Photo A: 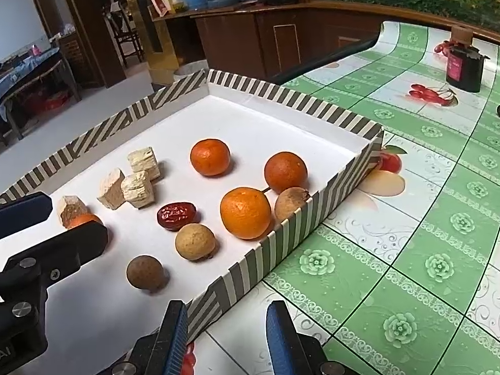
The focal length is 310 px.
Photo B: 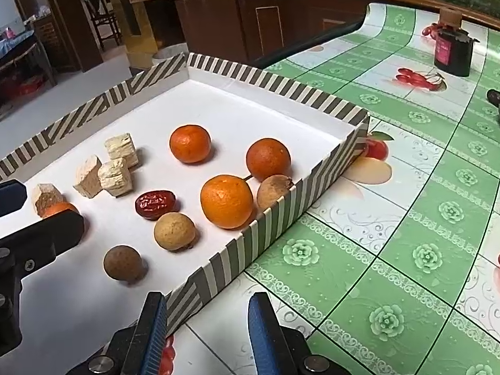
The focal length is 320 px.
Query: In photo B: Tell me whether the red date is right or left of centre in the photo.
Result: left
